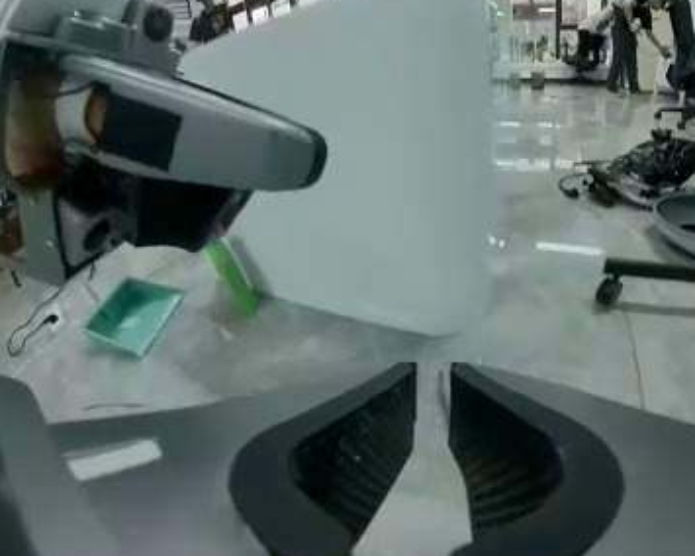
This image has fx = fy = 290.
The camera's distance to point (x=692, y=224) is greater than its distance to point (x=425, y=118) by 15.7 centimeters.
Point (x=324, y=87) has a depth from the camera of 37.9 centimeters.
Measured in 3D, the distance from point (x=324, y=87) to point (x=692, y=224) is 106.4 centimeters.
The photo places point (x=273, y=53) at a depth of 39.0 centimeters.
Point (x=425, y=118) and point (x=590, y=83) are 570.0 centimeters apart.
